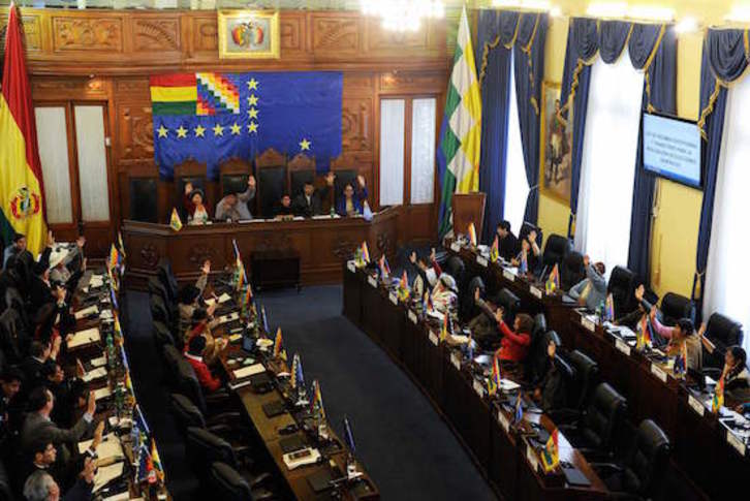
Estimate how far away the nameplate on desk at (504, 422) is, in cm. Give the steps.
Edge pixels: (497, 413), (509, 429)
Physical span ≈ 18.9 cm
Apparent span = √((509 − 497)² + (429 − 413)²) = 20 px
Focal length ≈ 920 px
Depth = focal length × physical span ÷ apparent span = 920 × 18.9 ÷ 20 = 869.4 cm
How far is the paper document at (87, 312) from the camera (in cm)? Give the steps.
Edge pixels: (74, 317), (98, 308)
Physical span ≈ 31.0 cm
Apparent span = √((98 − 74)² + (317 − 308)²) = 26 px
Depth = focal length × physical span ÷ apparent span = 920 × 31.0 ÷ 26 = 1096.9 cm
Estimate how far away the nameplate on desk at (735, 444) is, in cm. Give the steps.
Edge pixels: (726, 432), (746, 452)
Physical span ≈ 24.6 cm
Apparent span = √((746 − 726)² + (452 − 432)²) = 28 px
Depth = focal length × physical span ÷ apparent span = 920 × 24.6 ÷ 28 = 808.3 cm
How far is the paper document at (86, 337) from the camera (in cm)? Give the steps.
Edge pixels: (67, 343), (100, 334)
Physical span ≈ 37.8 cm
Apparent span = √((100 − 67)² + (343 − 334)²) = 34 px
Depth = focal length × physical span ÷ apparent span = 920 × 37.8 ÷ 34 = 1022.8 cm
